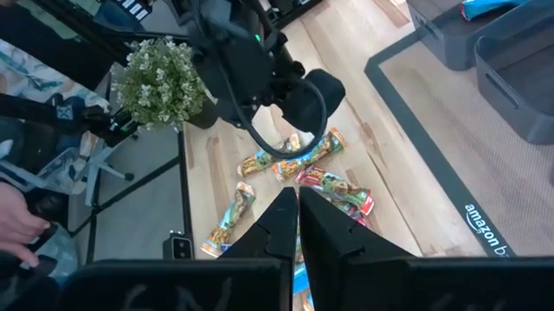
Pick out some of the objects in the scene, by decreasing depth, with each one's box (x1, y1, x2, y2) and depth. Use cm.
- white office chair: [0, 117, 134, 206]; 177.2 cm
- potted plant: [113, 37, 218, 130]; 51.2 cm
- gray plastic bin: [407, 0, 510, 71]; 46.4 cm
- gray plastic bin: [475, 2, 554, 144]; 38.2 cm
- gray mesh mat: [366, 34, 554, 256]; 34.2 cm

